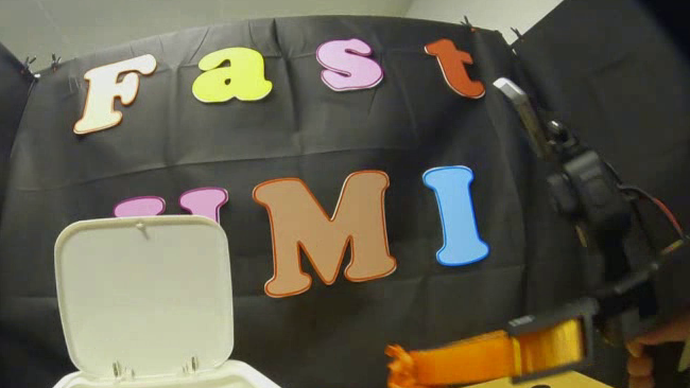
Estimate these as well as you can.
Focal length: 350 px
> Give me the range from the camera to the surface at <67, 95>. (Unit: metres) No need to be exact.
0.74 metres
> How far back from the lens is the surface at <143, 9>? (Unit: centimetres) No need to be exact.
154 centimetres
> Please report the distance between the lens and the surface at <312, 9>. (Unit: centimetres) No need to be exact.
197 centimetres
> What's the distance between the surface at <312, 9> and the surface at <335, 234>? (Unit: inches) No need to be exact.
77 inches
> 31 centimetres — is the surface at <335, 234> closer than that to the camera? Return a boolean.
false
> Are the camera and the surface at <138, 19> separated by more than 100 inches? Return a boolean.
false
